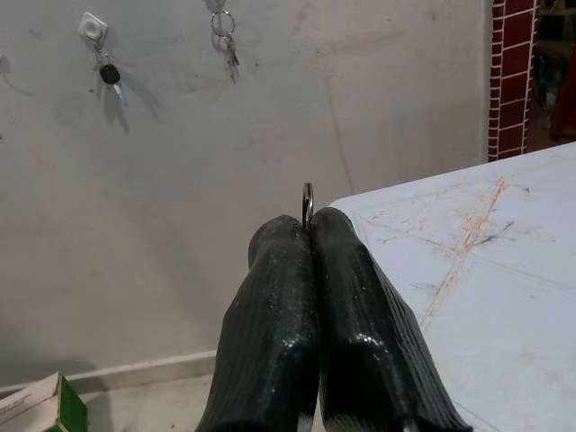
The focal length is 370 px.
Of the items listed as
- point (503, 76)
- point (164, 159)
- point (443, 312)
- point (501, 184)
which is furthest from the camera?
point (164, 159)

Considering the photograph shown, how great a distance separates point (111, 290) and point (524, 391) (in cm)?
101.3

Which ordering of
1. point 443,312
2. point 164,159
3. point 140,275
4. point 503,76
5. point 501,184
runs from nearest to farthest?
point 443,312, point 501,184, point 503,76, point 164,159, point 140,275

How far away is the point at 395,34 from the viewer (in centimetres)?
68.4

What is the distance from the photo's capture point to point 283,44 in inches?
27.34

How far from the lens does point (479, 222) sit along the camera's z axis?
31.0cm

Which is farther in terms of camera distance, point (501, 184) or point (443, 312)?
point (501, 184)

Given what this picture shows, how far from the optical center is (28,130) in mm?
800

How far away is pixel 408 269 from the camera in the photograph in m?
0.285

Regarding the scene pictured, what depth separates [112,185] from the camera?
854 millimetres

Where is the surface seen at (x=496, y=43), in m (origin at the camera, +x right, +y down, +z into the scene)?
(0.393, -0.305, 0.659)

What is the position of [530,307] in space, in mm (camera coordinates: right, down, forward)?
(159, 62, 229)

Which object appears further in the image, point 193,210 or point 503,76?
point 193,210

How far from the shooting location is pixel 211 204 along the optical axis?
2.847ft

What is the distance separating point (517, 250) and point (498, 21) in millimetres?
558

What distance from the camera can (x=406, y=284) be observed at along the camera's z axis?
0.271 meters

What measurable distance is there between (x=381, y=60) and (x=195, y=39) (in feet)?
1.177

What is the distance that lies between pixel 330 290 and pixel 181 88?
0.751m

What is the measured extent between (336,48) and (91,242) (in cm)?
74.2

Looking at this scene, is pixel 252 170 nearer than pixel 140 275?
Yes

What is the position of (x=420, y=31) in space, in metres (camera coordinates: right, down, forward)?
(0.261, -0.337, 0.678)

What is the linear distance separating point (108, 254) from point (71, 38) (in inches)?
19.95

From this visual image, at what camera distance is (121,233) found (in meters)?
0.910
